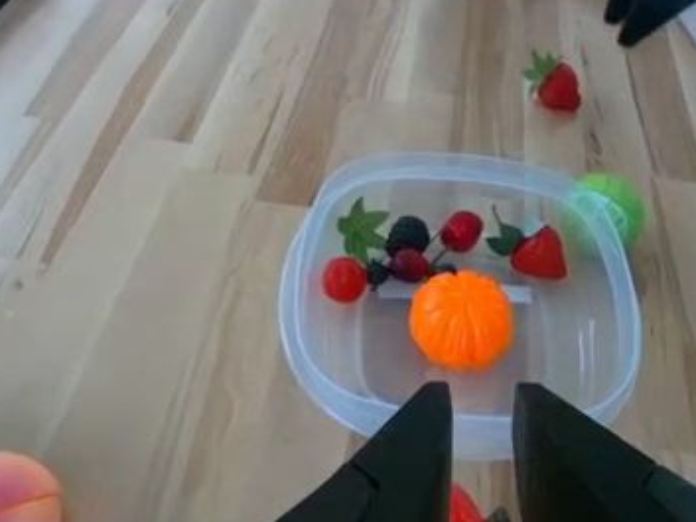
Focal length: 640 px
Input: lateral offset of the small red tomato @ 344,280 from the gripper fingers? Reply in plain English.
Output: Laterally, the small red tomato @ 344,280 lies away from the gripper tips by 6.0 centimetres to the left.
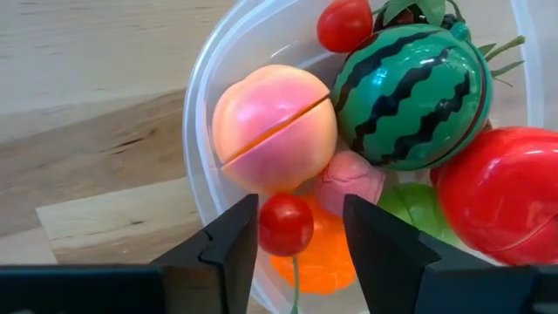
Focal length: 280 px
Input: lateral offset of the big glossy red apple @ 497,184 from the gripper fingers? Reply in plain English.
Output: Laterally, the big glossy red apple @ 497,184 lies away from the gripper tips by 6.9 centimetres to the right.
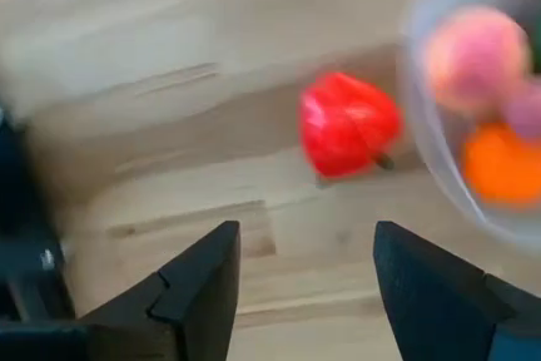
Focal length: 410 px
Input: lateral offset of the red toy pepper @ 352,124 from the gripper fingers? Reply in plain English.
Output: Laterally, the red toy pepper @ 352,124 lies away from the gripper tips by 3.0 centimetres to the right.
